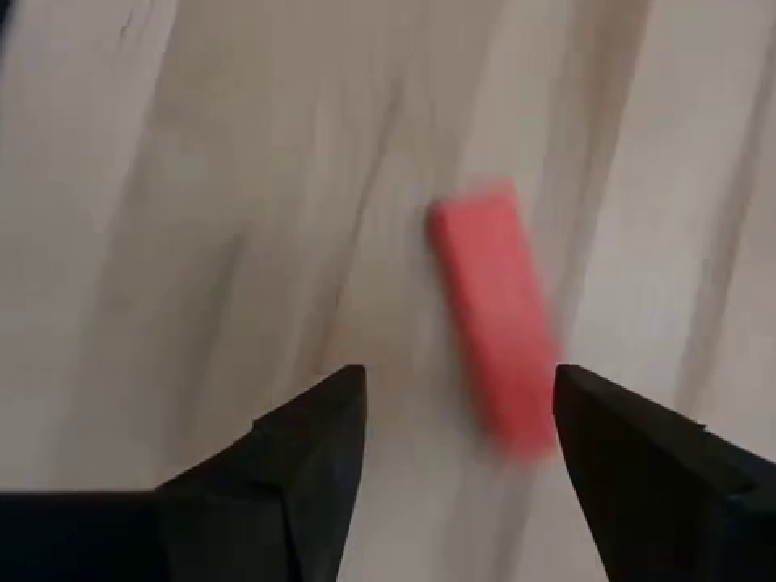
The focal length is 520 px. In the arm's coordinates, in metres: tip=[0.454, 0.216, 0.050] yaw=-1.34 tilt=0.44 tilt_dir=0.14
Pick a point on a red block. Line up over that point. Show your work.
Red block: pixel (495, 311)
Spot straight below the gripper: (442, 365)
Offset right in the image ≈ 0.014 m
Offset up in the image ≈ 0.016 m
Image right, in the arm's axes = (cos(yaw), sin(yaw)) = (cos(-1.34), sin(-1.34)) = (0.229, -0.973)
Image up, in the arm's axes = (-sin(yaw), cos(yaw)) = (0.973, 0.229)
Move = offset right × image right + offset up × image up = 0.014 × (0.229, -0.973) + 0.016 × (0.973, 0.229) = (0.019, -0.010) m
Goal = tip + move = (0.454, 0.216) + (0.019, -0.010) = (0.473, 0.206) m
Length of the move = √(0.019² + (-0.010)²) = 0.021 m
Lined up to begin with (within 0.02 m)? 0.021 ≥ 0.02, so no
